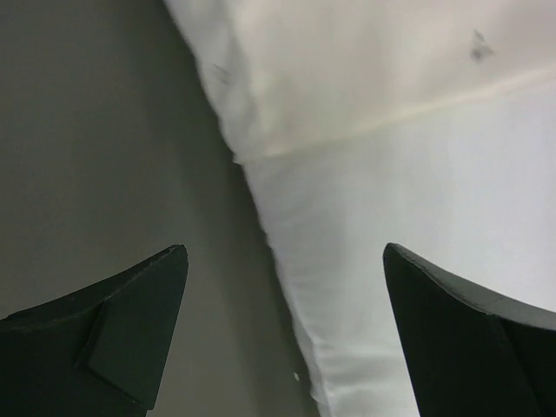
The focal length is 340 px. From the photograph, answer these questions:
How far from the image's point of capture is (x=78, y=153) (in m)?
0.269

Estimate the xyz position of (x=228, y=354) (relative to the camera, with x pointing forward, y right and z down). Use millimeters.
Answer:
(321, -51, 138)

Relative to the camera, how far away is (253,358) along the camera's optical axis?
12.98 inches

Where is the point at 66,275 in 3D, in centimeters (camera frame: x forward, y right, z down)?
(26.8, -17.2, 5.3)

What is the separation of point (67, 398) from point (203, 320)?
248mm

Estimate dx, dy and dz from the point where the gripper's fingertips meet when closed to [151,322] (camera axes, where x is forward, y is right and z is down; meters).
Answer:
(-0.038, -0.044, 0.018)

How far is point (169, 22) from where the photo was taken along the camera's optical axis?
0.294 meters

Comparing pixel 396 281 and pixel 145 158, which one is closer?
pixel 396 281

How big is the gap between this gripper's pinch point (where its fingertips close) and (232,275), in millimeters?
182

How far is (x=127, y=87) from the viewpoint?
281 mm

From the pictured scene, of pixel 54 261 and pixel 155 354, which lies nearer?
pixel 155 354

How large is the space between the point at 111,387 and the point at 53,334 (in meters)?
0.031

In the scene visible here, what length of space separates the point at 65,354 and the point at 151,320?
43 millimetres

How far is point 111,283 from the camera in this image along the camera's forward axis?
0.327ft

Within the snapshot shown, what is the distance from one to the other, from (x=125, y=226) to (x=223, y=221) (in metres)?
0.083

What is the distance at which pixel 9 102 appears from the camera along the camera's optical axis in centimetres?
25.2

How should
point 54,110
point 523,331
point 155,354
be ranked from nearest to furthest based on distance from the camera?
point 523,331 < point 155,354 < point 54,110

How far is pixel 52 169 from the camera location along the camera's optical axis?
0.860 feet

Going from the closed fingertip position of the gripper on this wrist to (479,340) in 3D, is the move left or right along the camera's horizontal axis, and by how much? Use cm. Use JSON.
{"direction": "right", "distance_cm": 4.3}

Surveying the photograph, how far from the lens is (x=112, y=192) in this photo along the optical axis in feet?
0.913

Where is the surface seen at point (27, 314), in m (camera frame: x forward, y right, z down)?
(0.075, -0.057, 0.023)

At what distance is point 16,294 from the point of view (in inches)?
10.05

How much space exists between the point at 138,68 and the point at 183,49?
0.140 feet

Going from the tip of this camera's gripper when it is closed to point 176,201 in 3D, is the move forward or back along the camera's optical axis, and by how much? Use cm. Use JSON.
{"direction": "forward", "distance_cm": 14.9}

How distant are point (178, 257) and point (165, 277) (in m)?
0.015

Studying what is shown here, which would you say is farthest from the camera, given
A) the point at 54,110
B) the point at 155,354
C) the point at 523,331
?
the point at 54,110
